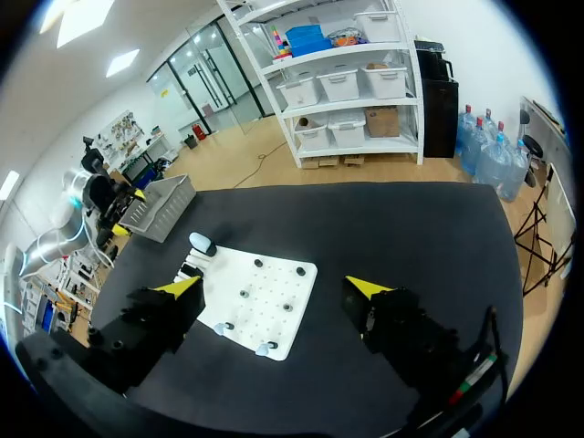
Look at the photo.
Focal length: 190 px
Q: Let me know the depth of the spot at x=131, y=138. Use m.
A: 3.19
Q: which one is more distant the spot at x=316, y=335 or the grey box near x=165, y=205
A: grey box near x=165, y=205
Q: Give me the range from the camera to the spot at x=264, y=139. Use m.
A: 2.63
